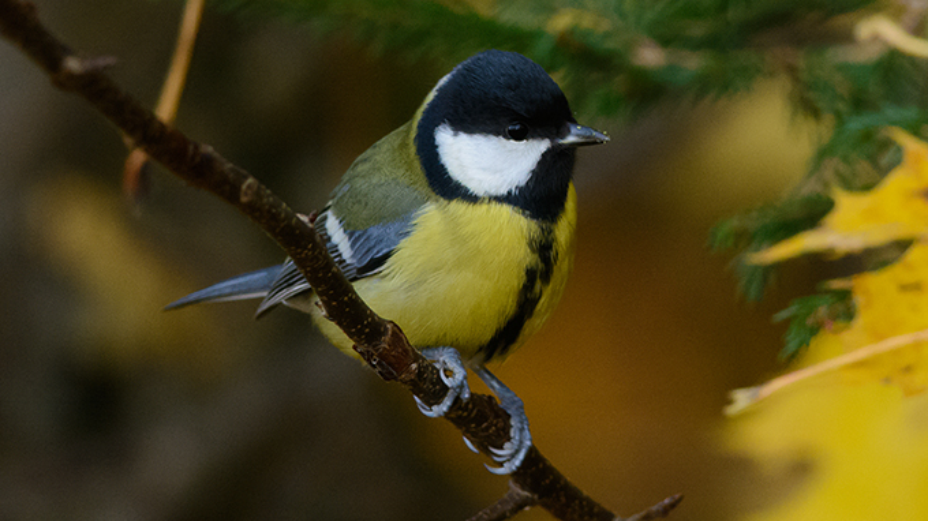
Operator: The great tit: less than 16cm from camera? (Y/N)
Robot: N
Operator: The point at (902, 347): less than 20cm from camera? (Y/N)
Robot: N
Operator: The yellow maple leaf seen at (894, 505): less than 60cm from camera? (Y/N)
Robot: Y
